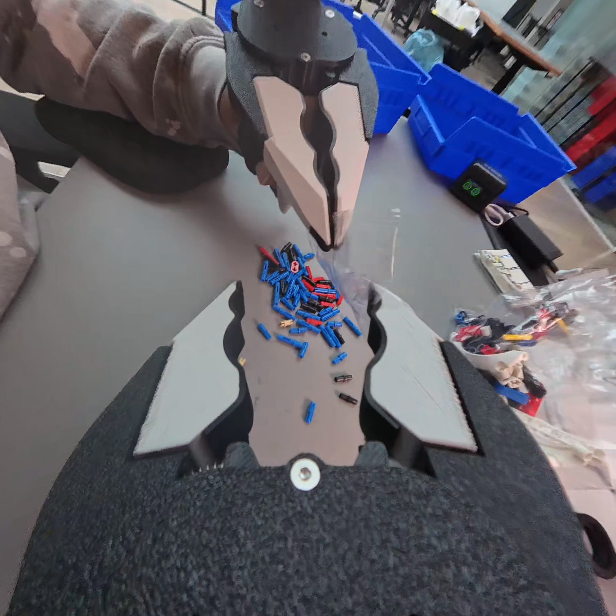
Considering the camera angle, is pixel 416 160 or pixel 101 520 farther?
pixel 416 160

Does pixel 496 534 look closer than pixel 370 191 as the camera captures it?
Yes

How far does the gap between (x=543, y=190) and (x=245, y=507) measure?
14.623 feet

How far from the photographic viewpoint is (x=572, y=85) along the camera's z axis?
376.3 cm

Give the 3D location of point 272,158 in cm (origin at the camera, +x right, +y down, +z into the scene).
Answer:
(-1.9, -8.0, 13.8)

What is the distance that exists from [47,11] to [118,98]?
59 mm

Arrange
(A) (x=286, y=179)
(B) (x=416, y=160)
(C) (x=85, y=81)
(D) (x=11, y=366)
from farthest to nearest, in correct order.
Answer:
(B) (x=416, y=160)
(C) (x=85, y=81)
(D) (x=11, y=366)
(A) (x=286, y=179)

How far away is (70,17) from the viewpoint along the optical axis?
0.667 feet

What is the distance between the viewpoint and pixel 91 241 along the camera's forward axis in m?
0.213

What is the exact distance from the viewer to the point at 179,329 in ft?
0.672

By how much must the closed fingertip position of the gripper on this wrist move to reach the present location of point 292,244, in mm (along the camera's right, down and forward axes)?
(-18, -56, 136)

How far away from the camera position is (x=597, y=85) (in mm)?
3492

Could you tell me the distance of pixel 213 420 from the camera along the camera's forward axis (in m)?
0.065

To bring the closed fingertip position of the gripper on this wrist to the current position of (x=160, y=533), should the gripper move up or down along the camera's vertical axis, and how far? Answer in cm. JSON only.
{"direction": "down", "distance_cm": 5.3}

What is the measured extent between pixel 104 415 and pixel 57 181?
1.305 ft

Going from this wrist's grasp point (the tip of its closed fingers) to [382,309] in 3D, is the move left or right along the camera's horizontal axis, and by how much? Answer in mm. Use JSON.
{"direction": "right", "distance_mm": 32}

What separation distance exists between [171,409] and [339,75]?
20.1 cm

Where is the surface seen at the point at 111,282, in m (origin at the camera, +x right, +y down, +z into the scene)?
(-0.154, -0.020, 0.203)

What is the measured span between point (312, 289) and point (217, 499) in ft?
0.741

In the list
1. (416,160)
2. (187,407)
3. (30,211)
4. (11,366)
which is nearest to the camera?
(187,407)

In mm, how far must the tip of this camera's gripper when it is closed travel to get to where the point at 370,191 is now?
315

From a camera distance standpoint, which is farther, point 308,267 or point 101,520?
point 308,267

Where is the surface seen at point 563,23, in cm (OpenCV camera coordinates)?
(382.7, -425.5, 387.1)

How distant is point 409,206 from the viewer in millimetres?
420

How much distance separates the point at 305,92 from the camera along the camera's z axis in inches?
6.51

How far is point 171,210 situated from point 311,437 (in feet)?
0.808

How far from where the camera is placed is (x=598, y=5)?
3.513 m
